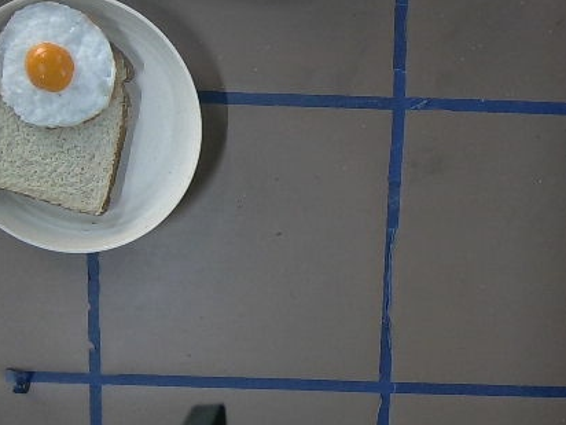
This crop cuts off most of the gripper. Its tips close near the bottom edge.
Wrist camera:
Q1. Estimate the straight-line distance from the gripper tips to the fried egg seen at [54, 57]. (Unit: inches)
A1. 17

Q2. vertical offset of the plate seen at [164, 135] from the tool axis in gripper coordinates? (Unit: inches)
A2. 2 up

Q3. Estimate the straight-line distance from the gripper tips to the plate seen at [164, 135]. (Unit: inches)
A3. 16

